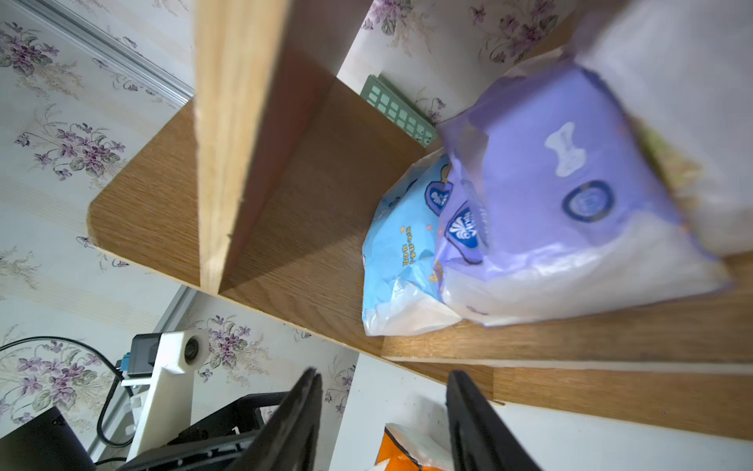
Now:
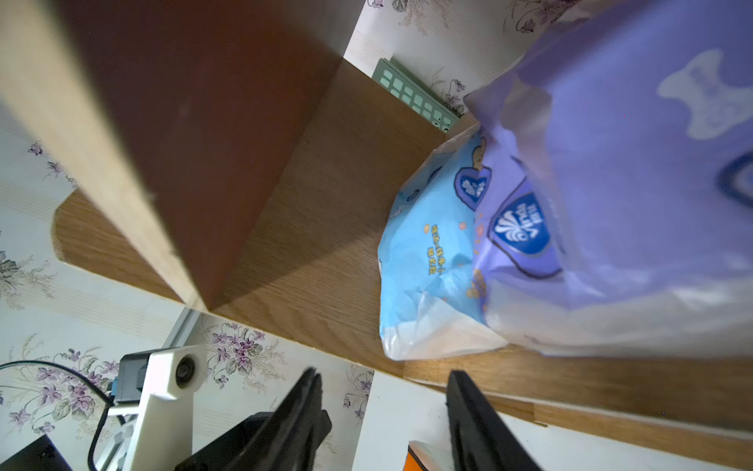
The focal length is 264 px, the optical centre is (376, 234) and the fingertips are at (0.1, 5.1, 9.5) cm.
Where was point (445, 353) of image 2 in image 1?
[415, 330]
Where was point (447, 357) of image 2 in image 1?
[417, 334]
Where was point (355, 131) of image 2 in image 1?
[345, 143]
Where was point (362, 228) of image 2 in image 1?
[349, 228]
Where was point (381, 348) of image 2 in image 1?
[362, 330]
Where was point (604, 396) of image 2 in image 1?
[521, 350]
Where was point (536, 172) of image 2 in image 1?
[477, 189]
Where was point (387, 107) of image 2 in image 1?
[374, 123]
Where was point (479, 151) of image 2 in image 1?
[446, 168]
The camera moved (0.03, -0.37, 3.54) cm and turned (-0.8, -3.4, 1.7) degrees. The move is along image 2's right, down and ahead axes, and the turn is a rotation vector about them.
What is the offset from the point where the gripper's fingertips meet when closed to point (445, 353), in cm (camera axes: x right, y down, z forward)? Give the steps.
Match in image 1: (415, 330)
Lens distortion: small
Corrected for the turn = (415, 330) rotated by (0.8, 3.4, -1.7) degrees = (434, 325)
Disparity in y = 325 − 353 = -28 px
Pixels from centre = 325 − 234 = 91 px
Depth = (focal length × move down − pixels from centre × move ahead) ÷ disparity = (264 × (-0.37) − 91 × 3.54) ÷ (-28) = (-97.68 − 322.14) ÷ (-28) = -419.82 ÷ (-28) = 15.0 cm
Right of the camera ≈ 3.9 cm
Down from the camera ≈ 6.3 cm
From the fingertips = (right, down, depth) − fingertips = (3.9, 6.3, 15.0) − (0.1, 5.1, 9.5) = (3.8, 1.2, 5.5) cm
Between the fingers? no
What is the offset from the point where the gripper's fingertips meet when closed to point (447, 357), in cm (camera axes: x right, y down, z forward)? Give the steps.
Match in image 1: (417, 334)
Lens distortion: small
Corrected for the turn = (417, 334) rotated by (0.8, 3.4, -1.7) degrees = (436, 329)
Disparity in y = 329 − 357 = -28 px
Pixels from centre = 329 − 234 = 95 px
Depth = (focal length × move down − pixels from centre × move ahead) ÷ disparity = (264 × (-0.37) − 95 × 3.54) ÷ (-28) = (-97.68 − 336.3) ÷ (-28) = -433.98 ÷ (-28) = 15.5 cm
Right of the camera ≈ 4.2 cm
Down from the camera ≈ 6.7 cm
From the fingertips = (right, down, depth) − fingertips = (4.2, 6.7, 15.5) − (0.1, 5.1, 9.5) = (4.1, 1.6, 6.0) cm
Between the fingers? no
